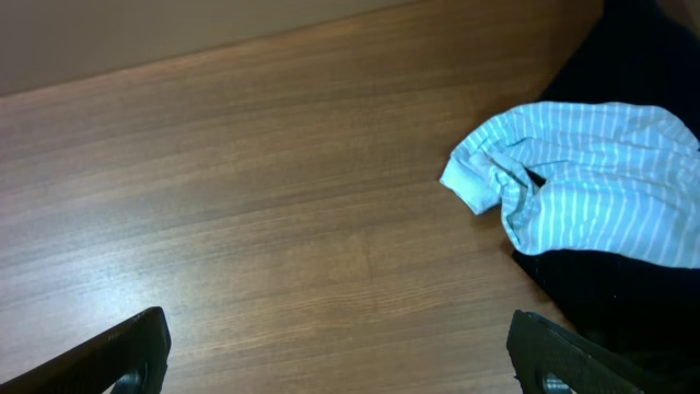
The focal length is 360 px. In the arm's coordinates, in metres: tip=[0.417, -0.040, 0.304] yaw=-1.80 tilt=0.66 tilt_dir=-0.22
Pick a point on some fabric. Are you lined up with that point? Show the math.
Fabric: at (614, 154)
Where the gripper would land, going straight down: (348, 291)
Error right in the picture ~ 0.253 m
Error up in the picture ~ 0.131 m
Picture right, in the arm's axes = (cos(yaw), sin(yaw)) = (cos(-1.80), sin(-1.80)) = (-0.227, -0.974)
Picture up, in the arm's axes = (-sin(yaw), cos(yaw)) = (0.974, -0.227)
Move = error right * picture right + error up * picture up = 0.253 * (-0.227, -0.974) + 0.131 * (0.974, -0.227) = (0.070, -0.276) m
New position = tip + move = (0.417, -0.040) + (0.070, -0.276) = (0.487, -0.316) m
Length of the move = sqrt(0.070**2 + (-0.276)**2) = 0.285 m
Lined up (within 0.02 m)? 0.285 >= 0.02, so no
